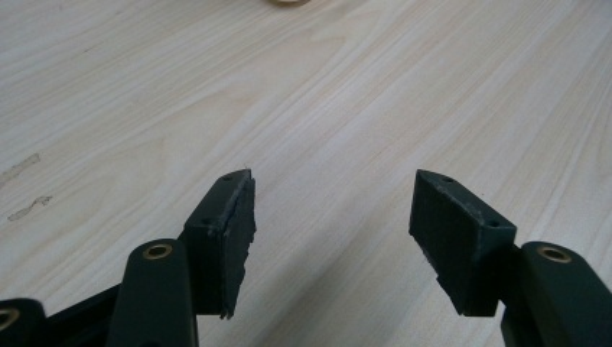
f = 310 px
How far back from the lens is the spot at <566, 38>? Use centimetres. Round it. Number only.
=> 22
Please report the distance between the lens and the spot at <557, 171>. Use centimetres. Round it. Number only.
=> 17
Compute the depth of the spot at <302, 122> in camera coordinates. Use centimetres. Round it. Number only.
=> 18
